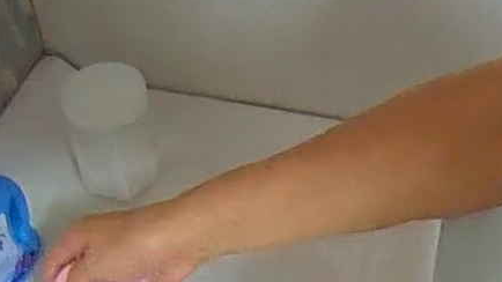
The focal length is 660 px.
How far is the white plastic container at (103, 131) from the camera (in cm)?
72.2
